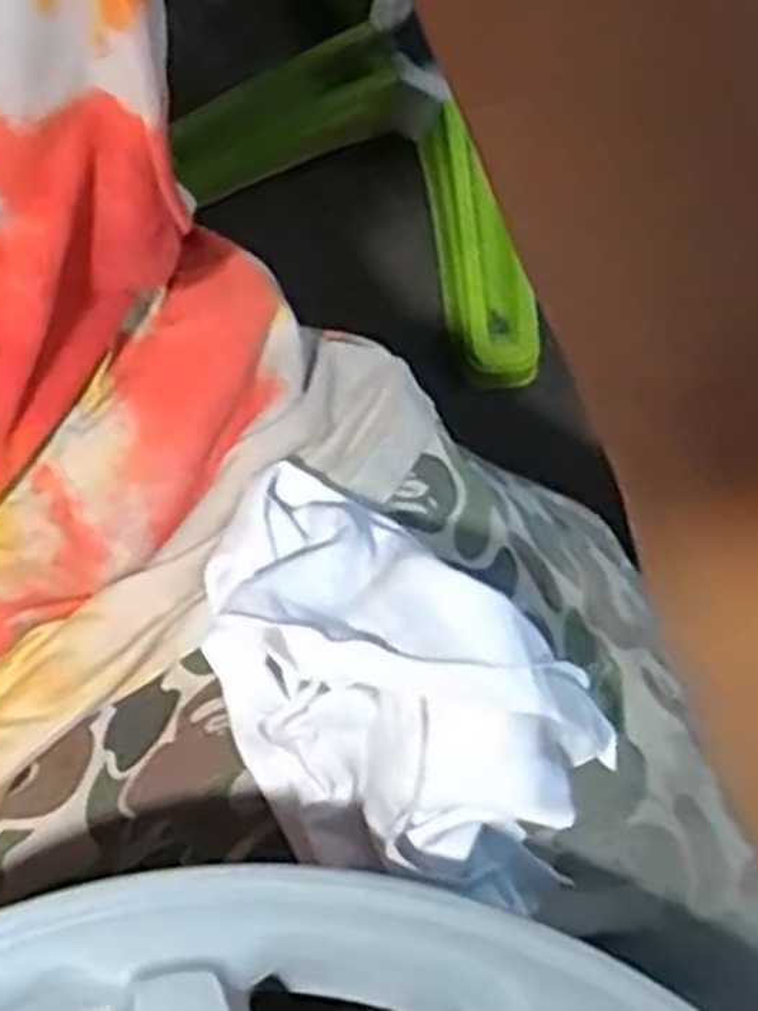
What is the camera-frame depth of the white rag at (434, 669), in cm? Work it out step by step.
Edge pixels: (205, 572), (574, 817)
Actual size parallel to the image plane ≈ 13.9 cm
Size in the image = √((574 - 205)² + (817 - 572)²) = 443 px
Focal length ≈ 1090 px
Distance = focal length × actual size / size in the image = 1090 × 13.9 / 443 = 34.2 cm
